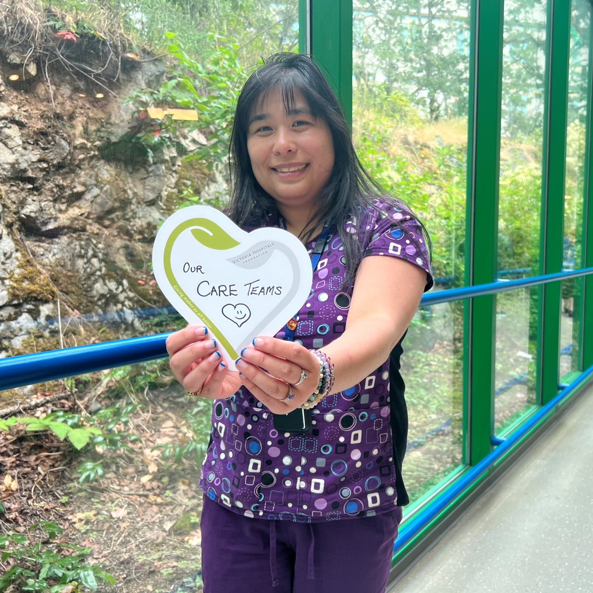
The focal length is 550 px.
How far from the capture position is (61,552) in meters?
1.06

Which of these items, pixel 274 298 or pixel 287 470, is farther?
pixel 287 470

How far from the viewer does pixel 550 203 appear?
368 centimetres

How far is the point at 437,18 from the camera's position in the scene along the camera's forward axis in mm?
2273

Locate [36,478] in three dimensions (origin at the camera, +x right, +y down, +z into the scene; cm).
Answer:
(-49, 34, 104)

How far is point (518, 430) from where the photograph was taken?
2.83m

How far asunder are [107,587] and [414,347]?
1.39 meters

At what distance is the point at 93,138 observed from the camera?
1117mm

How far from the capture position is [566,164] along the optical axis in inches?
150

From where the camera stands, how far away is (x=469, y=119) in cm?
252

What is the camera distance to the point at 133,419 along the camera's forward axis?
1172mm

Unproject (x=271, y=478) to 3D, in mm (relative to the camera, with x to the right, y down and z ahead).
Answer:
(-41, 292, 883)

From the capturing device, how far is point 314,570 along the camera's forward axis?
35.6 inches

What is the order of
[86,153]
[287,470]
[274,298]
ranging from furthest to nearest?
[86,153], [287,470], [274,298]

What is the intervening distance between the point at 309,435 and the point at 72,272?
56cm

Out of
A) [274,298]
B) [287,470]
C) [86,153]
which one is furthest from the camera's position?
[86,153]

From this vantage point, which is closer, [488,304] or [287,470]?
[287,470]

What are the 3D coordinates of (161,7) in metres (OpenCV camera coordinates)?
(-0.30, -0.64, 1.23)

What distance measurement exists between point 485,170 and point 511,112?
64cm

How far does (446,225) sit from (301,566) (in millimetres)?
1790

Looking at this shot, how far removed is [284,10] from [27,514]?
1.33 meters

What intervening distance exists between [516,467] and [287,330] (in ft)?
8.17

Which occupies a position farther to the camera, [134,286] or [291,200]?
[134,286]
